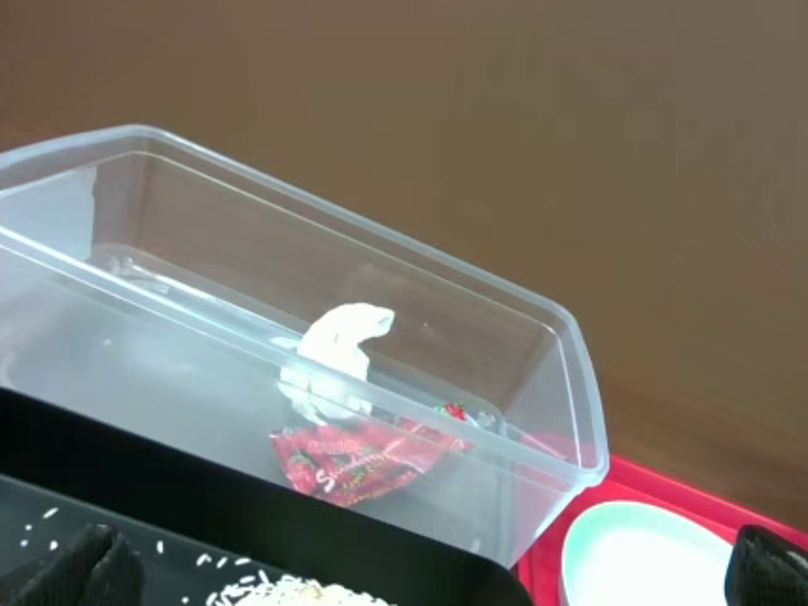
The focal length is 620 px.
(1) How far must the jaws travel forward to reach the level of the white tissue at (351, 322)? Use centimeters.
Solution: 27.4
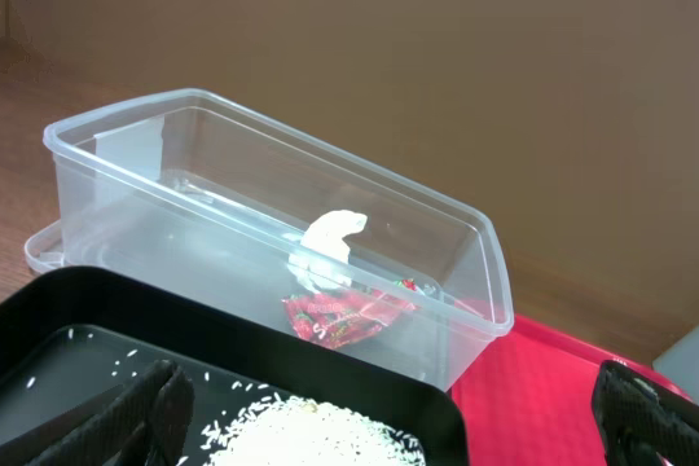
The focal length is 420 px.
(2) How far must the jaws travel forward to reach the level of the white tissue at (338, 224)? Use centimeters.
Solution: 27.4
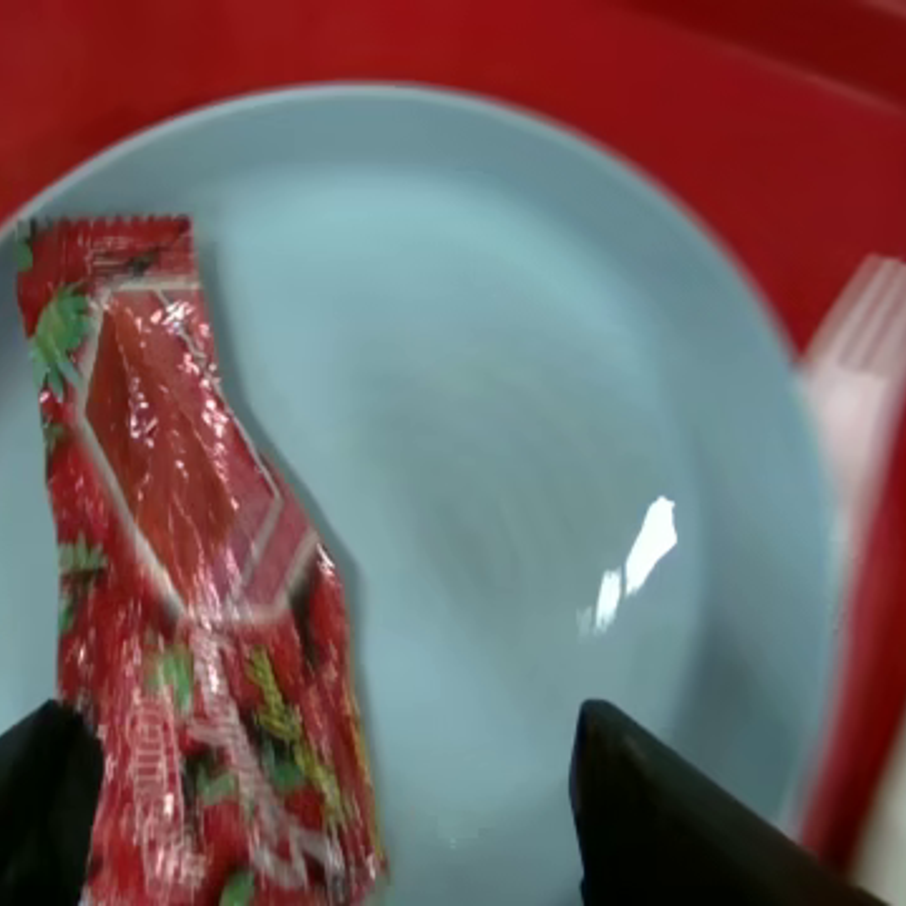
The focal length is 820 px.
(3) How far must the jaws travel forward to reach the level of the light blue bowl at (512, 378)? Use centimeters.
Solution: 8.7
